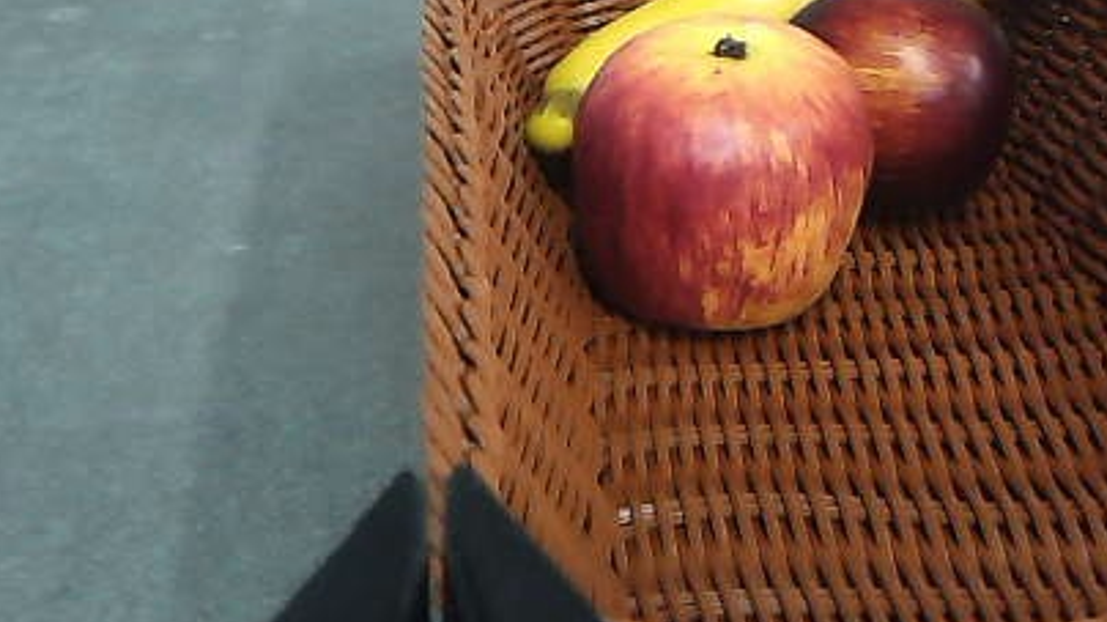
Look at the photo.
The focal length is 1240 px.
Q: Where is the wicker basket at x=960, y=519 relative to the apple at x=724, y=143 in the image, left or right?
A: right
Q: Going by the picture alone, is the wicker basket at x=960, y=519 up or down from the apple at x=724, y=143? One word.
A: down
Q: Is the apple at x=724, y=143 more than 27 millimetres in width?
A: yes
